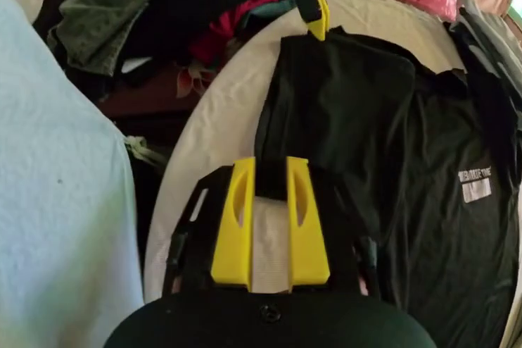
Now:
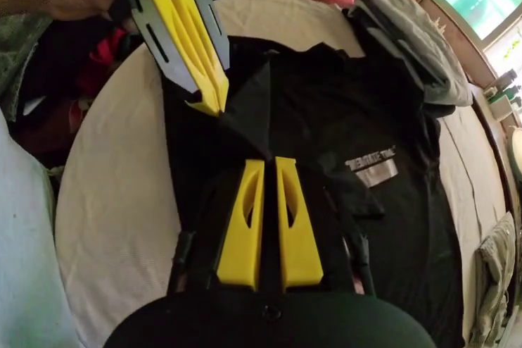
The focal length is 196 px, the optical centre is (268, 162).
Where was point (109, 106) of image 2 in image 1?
[242, 75]
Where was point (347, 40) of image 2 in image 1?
[451, 54]
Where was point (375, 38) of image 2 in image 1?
[476, 56]
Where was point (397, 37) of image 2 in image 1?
[496, 60]
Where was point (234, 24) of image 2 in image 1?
[358, 21]
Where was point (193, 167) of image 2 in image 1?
[337, 151]
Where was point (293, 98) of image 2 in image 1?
[418, 103]
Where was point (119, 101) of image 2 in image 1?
[254, 73]
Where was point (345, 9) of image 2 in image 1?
[446, 22]
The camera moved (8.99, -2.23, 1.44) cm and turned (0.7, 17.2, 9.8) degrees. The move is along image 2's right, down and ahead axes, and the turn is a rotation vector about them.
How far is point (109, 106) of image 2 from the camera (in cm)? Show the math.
Same point in image 1: (242, 75)
Lens distortion: too large to triangulate
Depth by eye ≈ 20.8 cm
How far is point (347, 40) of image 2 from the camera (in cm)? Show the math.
Same point in image 1: (451, 54)
Lens distortion: too large to triangulate
Depth by eye ≈ 39.2 cm
